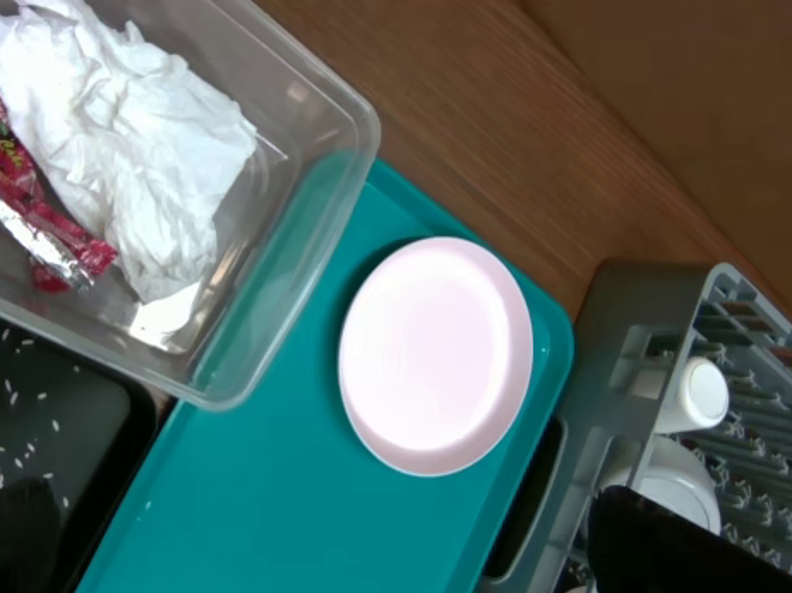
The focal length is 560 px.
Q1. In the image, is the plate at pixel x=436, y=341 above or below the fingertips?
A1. above

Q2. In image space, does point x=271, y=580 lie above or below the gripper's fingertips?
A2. below

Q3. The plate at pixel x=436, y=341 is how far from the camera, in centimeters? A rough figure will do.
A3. ~45 cm

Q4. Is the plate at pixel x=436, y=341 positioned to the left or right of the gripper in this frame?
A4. right

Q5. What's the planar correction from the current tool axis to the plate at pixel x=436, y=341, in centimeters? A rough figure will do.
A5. right 9 cm, down 15 cm

